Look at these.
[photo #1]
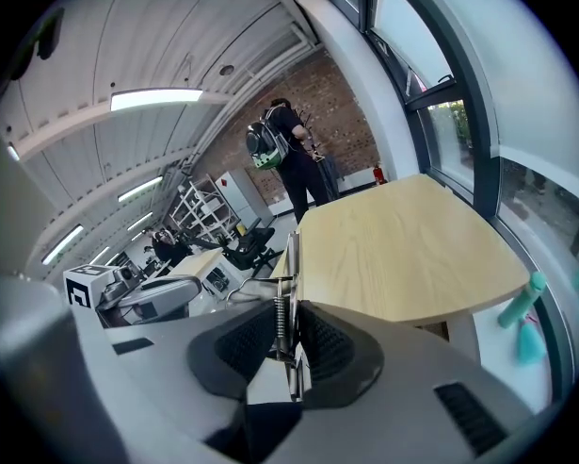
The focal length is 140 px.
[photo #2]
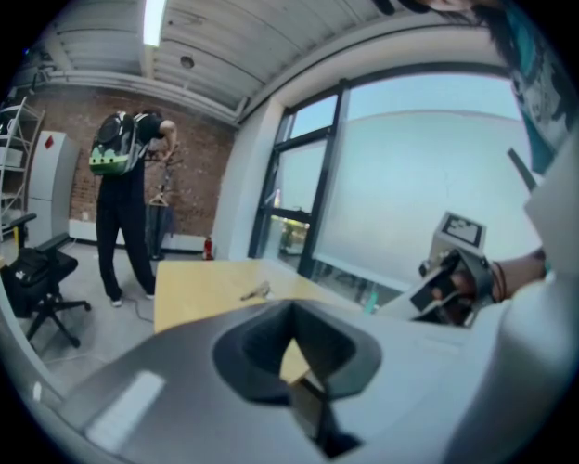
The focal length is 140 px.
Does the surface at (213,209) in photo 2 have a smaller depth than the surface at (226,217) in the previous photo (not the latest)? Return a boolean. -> true
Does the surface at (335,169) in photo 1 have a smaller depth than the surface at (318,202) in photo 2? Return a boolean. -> false
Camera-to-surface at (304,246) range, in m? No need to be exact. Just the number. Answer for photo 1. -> 0.5
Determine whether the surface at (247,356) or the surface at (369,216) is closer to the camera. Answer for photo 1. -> surface at (247,356)
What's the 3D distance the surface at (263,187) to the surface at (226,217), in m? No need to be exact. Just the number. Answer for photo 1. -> 1.6
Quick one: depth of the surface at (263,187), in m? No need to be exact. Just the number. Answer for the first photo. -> 3.3
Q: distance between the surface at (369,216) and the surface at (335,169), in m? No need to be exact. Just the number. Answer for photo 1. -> 2.2
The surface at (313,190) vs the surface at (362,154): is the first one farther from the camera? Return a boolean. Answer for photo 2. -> true
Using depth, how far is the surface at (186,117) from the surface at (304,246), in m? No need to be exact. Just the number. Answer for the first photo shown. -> 3.4
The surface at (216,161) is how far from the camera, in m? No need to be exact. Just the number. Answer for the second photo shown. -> 2.3
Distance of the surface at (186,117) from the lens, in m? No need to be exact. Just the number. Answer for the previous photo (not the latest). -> 1.9
